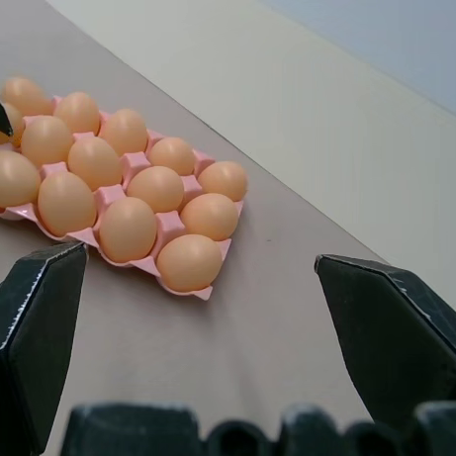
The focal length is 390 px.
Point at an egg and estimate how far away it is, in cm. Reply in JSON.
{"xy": [128, 228], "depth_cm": 25.7}
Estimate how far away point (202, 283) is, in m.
0.258
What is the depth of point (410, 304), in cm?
6.8
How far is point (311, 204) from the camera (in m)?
0.370
